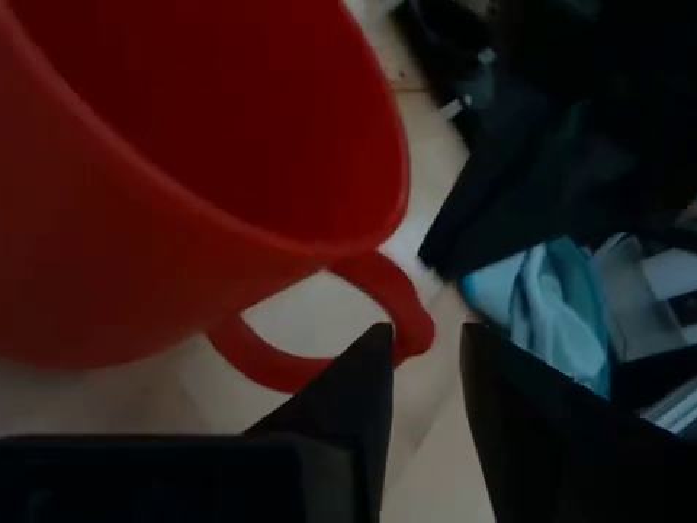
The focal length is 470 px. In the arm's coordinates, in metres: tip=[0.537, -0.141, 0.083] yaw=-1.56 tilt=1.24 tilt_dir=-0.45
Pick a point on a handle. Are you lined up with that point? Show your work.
Handle: pixel (283, 371)
Spot straight below the gripper: (217, 422)
Gap right in the image ≈ 0.000 m
Gap up in the image ≈ 0.009 m
Image right, in the arm's axes = (cos(yaw), sin(yaw)) = (cos(-1.56), sin(-1.56)) = (0.011, -1.000)
Image up, in the arm's axes = (-sin(yaw), cos(yaw)) = (1.000, 0.011)
Move = gap right × image right + gap up × image up = 0.000 × (0.011, -1.000) + 0.009 × (1.000, 0.011) = (0.009, 0.000) m
Goal = tip + move = (0.537, -0.141) + (0.009, 0.000) = (0.546, -0.141) m
Distance to move = √(0.009² + 0.000²) = 0.009 m
Lined up (within 0.02 m)? 0.009 < 0.02, so yes
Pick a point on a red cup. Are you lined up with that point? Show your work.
Red cup: pixel (163, 147)
Spot straight below the gripper: (217, 422)
Gap right in the image ≈ -0.053 m
Gap up in the image ≈ 0.069 m
Image right, in the arm's axes = (cos(yaw), sin(yaw)) = (cos(-1.56), sin(-1.56)) = (0.011, -1.000)
Image up, in the arm's axes = (-sin(yaw), cos(yaw)) = (1.000, 0.011)
Move = gap right × image right + gap up × image up = -0.053 × (0.011, -1.000) + 0.069 × (1.000, 0.011) = (0.068, 0.054) m
Goal = tip + move = (0.537, -0.141) + (0.068, 0.054) = (0.605, -0.087) m
Distance to move = √(0.068² + 0.054²) = 0.087 m
Lined up (within 0.02 m)? 0.087 ≥ 0.02, so no
